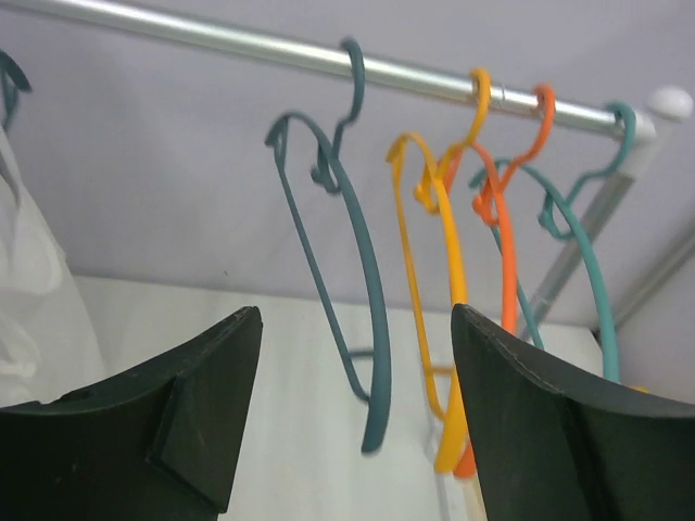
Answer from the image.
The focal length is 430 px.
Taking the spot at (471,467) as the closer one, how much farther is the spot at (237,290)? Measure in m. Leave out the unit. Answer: 0.562
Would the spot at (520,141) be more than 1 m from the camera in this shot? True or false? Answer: False
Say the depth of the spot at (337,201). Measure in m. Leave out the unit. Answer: 0.713
